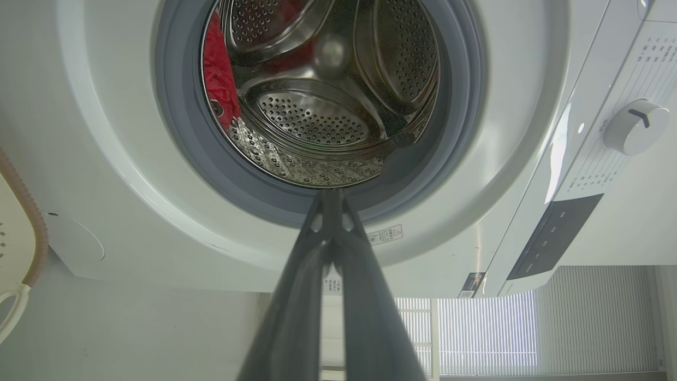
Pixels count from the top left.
Could you estimate how far point (386, 51) is from the camera? Roughly is fine.
58 cm.

Between point (125, 115) and point (146, 270), what's closest to the camera?
Point (125, 115).

Compute the depth of point (458, 24) in camera coordinates. Roughly is fine.
24 cm.

Distance of point (423, 142) from camera < 65 cm?
Yes.

How far does point (277, 33) lie from the point of view of this shot? Roughly is fine.
57 cm.

Can you tell how far point (260, 173) is from the camera? Roughly is fine.
41 cm.

